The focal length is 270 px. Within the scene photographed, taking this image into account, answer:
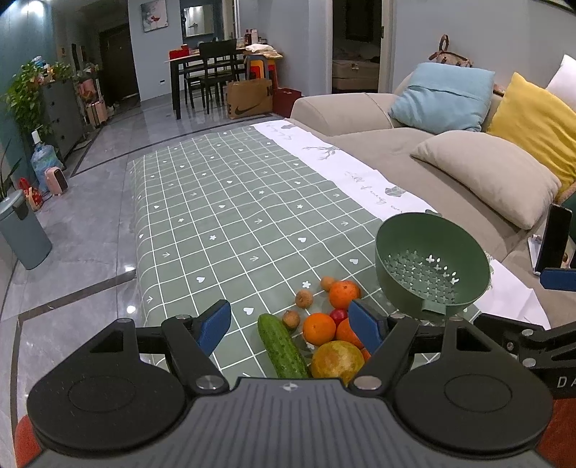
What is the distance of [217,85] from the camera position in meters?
2.789

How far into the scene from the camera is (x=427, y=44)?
3.620ft

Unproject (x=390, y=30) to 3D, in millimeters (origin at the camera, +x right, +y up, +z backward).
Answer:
(1078, 2242, -2068)

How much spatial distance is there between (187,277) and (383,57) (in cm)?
314.7

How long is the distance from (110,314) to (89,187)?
1.331 metres

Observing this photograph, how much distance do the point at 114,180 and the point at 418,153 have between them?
75.81 inches

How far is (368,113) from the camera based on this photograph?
1.039 metres

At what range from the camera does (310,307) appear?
0.392 metres

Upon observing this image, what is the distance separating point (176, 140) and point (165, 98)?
95.07 inches

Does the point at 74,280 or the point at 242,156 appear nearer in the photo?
the point at 242,156

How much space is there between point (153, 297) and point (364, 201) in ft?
1.567

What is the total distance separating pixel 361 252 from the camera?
47.1cm

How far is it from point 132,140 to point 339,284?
2778 millimetres

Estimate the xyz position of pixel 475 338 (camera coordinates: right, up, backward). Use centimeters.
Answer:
(6.4, -3.4, -7.2)

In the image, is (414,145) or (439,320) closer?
(439,320)

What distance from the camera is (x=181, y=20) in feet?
10.369

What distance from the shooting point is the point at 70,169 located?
1961 mm

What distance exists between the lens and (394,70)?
1.430 metres

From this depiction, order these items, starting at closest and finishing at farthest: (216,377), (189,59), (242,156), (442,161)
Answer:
(216,377), (442,161), (242,156), (189,59)

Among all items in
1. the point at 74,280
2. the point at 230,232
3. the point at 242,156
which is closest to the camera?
the point at 230,232

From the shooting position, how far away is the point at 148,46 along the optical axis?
10.344ft

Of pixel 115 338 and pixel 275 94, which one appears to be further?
pixel 275 94

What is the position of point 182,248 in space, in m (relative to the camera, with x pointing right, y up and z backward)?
(-0.207, -0.017, -0.491)
